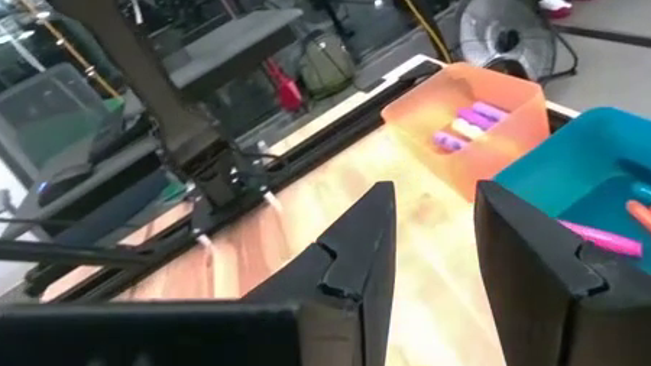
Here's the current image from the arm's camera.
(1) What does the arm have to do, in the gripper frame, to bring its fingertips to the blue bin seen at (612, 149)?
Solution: right by 176mm / down by 109mm / forward by 270mm
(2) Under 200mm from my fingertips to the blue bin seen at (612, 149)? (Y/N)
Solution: N
